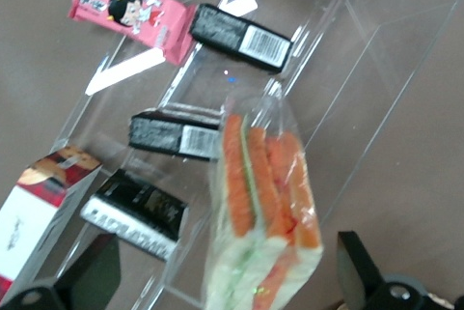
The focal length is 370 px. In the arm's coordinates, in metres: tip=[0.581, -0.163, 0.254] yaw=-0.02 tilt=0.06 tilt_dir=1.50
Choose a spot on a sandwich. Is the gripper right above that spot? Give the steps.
Sandwich: pixel (264, 217)
Where the gripper would land: (233, 224)
Error right in the image: about 0.014 m
Error up in the image: about 0.001 m
Image right, in the arm's axes = (cos(yaw), sin(yaw)) = (cos(-0.02), sin(-0.02)) = (1.000, -0.020)
Image up, in the arm's axes = (-sin(yaw), cos(yaw)) = (0.020, 1.000)
Move = error right * image right + error up * image up = 0.014 * (1.000, -0.020) + 0.001 * (0.020, 1.000) = (0.014, 0.001) m
Goal = tip + move = (0.581, -0.163) + (0.014, 0.001) = (0.595, -0.162) m
Length of the move = sqrt(0.014^2 + 0.001^2) = 0.014 m
Lined up (within 0.02 m)? 0.014 < 0.02, so yes
